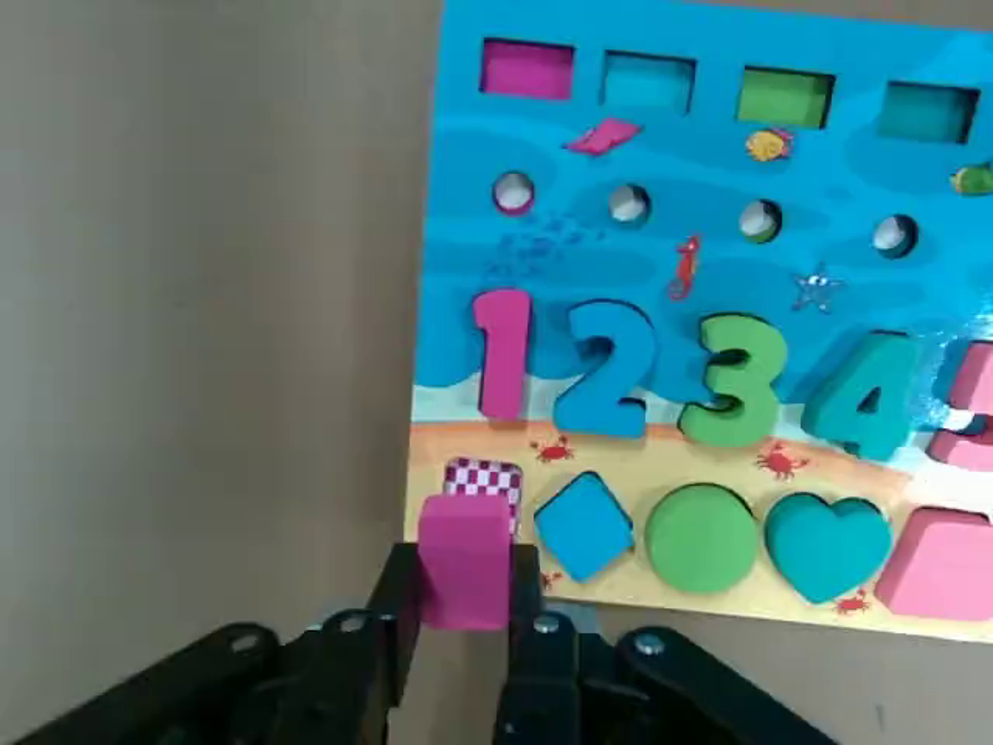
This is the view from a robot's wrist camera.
Where along the depth axis is the blue diamond, counting from the camera? (in meters) Reply in plain English.
Answer: Roughly 0.18 meters.
0.058 meters: is the blue diamond wider than that? Yes or no?
Answer: No.
